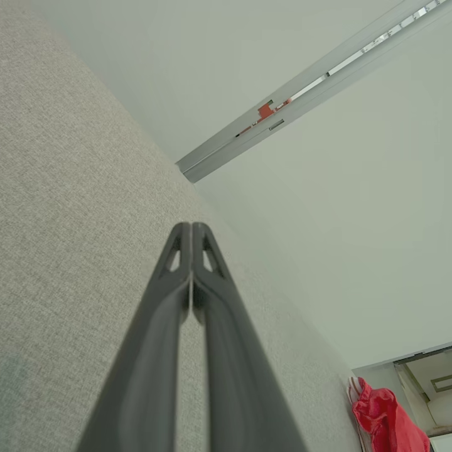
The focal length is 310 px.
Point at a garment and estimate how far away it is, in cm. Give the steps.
Pixel: (397, 437)
Edge pixels: (369, 434), (402, 408)
Apparent span = sqrt((402 - 369)**2 + (434 - 408)**2) = 42 px
Physical span ~ 6.5 cm
Distance from the camera = focal length * physical span / apparent span = 310 * 6.5 / 42 = 48.0 cm
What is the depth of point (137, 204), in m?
0.29
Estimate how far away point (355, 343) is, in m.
1.05
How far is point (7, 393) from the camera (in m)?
0.14
